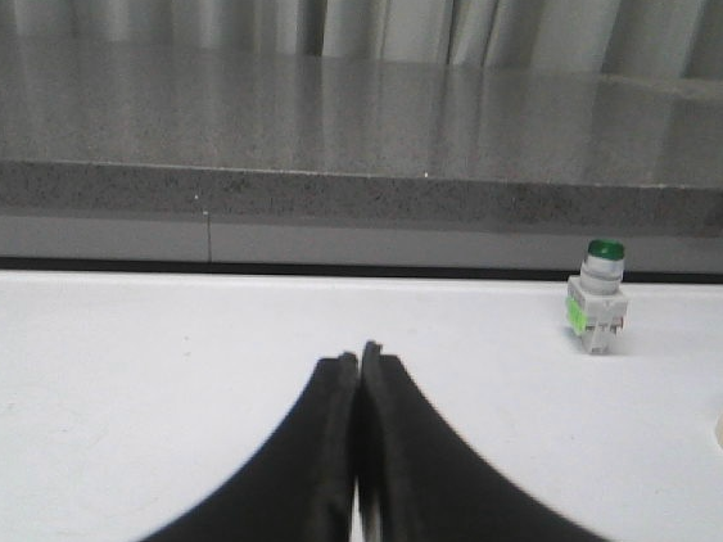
- How far apart are point column 120, row 325 and point column 27, row 433 in real space, point to point?
- 11.4 centimetres
- Along the viewing direction, how far away is point column 556, row 271?
- 56.9 centimetres
- What's the extra depth of point column 697, row 189 beyond point column 120, row 325?
- 7.1 centimetres
- Which one's further back, point column 320, row 510 or point column 27, row 433?
- point column 27, row 433
- Looking at this photo, what's the depth of point column 283, row 437?
- 8.9 centimetres
- What's the camera's distance to point column 695, row 21?
- 111.4 centimetres
- So how far is point column 283, row 437 from point column 695, row 21?
- 127.6 centimetres
